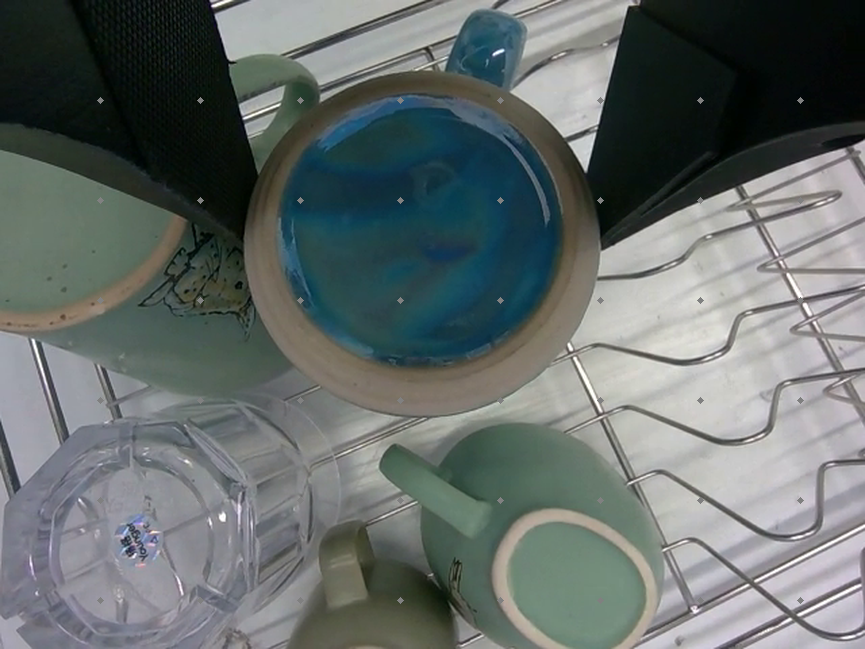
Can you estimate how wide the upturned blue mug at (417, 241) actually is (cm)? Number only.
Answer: 8.0
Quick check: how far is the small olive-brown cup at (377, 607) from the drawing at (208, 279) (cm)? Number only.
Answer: 11.7
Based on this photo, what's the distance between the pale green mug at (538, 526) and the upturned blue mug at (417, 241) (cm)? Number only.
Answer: 9.7
